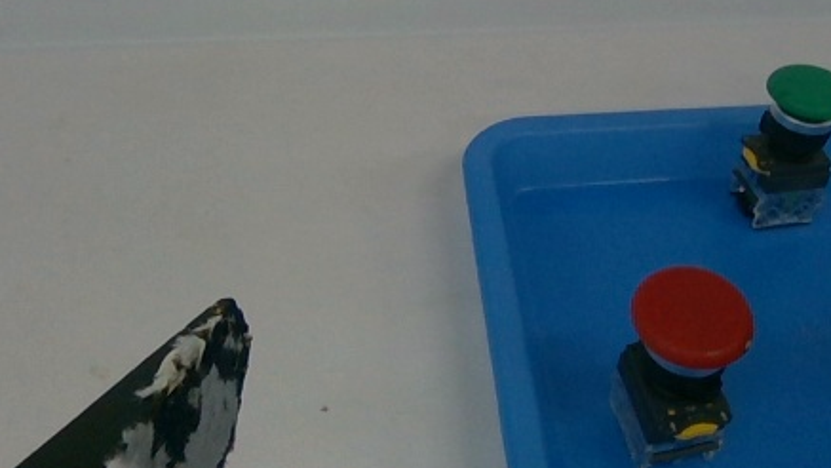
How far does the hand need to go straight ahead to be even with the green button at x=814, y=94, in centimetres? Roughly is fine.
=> 23 cm ahead.
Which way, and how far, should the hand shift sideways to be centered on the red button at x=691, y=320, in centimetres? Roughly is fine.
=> I'd say 5 cm to the right.
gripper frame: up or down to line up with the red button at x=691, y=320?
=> To aim directly at the red button at x=691, y=320, the end effector must shift, in its own frame, down.
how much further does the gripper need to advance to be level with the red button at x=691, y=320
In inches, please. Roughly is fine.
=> 4 in or so.
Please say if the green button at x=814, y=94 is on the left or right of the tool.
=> right
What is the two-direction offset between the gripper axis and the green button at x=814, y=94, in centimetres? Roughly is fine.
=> You'd move 13 cm to the right and 8 cm down.
